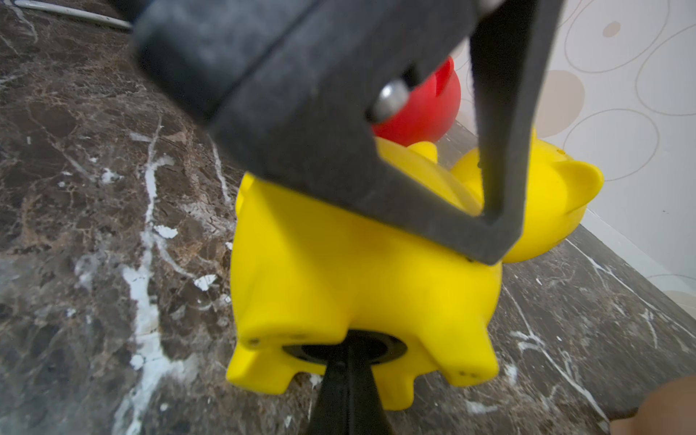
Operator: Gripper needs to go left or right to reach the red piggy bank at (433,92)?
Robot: Pretty sure it's right.
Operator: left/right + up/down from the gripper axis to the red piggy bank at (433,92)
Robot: You'd move 8.2 centimetres right and 8.2 centimetres up.
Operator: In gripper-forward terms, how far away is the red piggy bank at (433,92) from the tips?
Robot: Estimated 19.9 centimetres.
